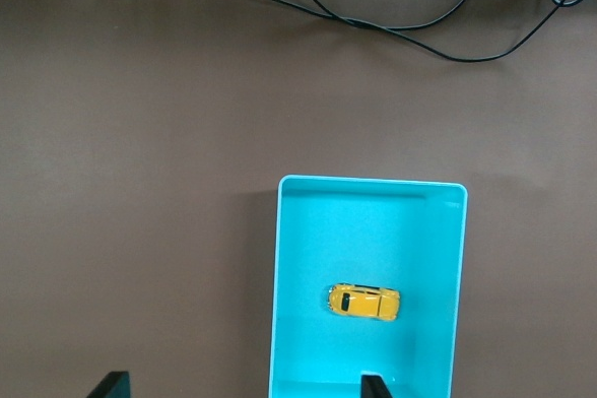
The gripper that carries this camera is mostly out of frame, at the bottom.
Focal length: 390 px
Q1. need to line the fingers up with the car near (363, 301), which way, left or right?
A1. right

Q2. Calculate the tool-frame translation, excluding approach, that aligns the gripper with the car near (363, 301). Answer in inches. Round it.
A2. 6 in to the right, then 3 in down

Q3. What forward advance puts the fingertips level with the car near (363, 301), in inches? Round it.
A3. approximately 16 in

